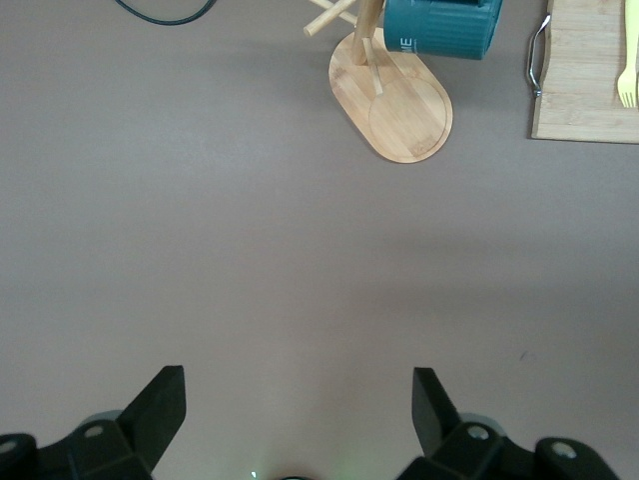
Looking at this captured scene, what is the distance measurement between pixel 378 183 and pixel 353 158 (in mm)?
56

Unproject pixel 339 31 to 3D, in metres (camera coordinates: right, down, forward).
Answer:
(0.026, -0.322, 0.582)

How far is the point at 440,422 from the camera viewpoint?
0.376 feet

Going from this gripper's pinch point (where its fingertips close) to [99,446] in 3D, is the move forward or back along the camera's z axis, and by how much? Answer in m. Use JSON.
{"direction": "back", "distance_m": 0.063}

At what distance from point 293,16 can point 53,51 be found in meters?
0.374

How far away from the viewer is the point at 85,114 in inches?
23.86

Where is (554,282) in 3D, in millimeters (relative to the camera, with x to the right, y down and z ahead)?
(384, 63, 635)

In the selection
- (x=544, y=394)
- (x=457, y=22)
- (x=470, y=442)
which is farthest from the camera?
(x=544, y=394)

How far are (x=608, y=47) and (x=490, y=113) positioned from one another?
0.604 ft

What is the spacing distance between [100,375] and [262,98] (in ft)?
1.796

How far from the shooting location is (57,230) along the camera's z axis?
2.081 ft

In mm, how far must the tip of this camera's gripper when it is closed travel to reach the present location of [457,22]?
342

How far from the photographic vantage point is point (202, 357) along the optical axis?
0.664m

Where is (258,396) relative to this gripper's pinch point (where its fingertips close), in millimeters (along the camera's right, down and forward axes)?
(-102, 203, 509)

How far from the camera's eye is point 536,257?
0.630 m

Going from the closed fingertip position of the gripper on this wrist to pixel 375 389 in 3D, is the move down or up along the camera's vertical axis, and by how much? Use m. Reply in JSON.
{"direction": "down", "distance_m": 0.189}

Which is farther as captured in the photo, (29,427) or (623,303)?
(29,427)

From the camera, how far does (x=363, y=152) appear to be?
60.9 cm

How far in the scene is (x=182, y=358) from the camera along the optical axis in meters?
0.665

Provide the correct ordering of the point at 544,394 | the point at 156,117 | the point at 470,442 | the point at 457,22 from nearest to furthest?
the point at 470,442 < the point at 457,22 < the point at 156,117 < the point at 544,394

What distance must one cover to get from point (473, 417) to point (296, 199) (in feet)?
1.599

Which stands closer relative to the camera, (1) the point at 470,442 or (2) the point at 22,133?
(1) the point at 470,442

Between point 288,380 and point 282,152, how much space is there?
1.260ft

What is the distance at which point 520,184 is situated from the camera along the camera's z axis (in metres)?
0.612

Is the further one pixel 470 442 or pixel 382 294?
pixel 382 294

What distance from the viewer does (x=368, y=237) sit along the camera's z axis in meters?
0.629

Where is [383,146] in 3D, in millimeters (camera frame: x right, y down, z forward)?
(95, -151, 598)
